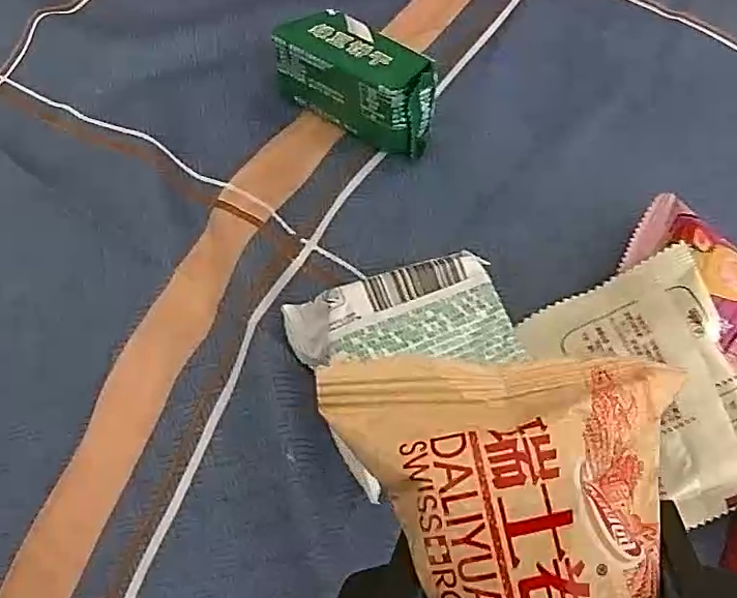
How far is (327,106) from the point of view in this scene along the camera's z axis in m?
0.260

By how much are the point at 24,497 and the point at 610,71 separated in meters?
0.311

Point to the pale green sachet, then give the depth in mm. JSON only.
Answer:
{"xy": [674, 391], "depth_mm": 104}

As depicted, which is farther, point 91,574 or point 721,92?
point 721,92

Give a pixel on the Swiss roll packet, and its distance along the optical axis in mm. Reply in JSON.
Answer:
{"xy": [540, 596], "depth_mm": 82}

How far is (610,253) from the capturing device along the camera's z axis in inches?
9.21

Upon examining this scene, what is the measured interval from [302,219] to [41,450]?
133mm

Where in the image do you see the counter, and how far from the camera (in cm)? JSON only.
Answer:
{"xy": [22, 265], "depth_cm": 24.5}

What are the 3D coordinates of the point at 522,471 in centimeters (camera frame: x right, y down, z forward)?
(2.2, 2.5, 8.9)

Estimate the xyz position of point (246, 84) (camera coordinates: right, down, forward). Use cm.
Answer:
(-6.0, -9.9, 28.2)

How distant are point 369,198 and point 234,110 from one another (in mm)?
81

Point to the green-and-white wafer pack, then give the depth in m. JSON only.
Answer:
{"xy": [400, 307], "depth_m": 0.200}

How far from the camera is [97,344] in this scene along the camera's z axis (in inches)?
8.94

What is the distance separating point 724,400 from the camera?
0.564 ft

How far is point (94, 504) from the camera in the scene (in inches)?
7.91

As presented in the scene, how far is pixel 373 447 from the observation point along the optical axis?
10.0cm

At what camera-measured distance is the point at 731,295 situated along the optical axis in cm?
18.9

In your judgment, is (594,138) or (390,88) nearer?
(390,88)

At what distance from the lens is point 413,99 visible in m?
0.230

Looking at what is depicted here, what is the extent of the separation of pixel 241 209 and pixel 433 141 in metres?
0.084

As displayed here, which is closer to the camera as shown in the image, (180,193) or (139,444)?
(139,444)
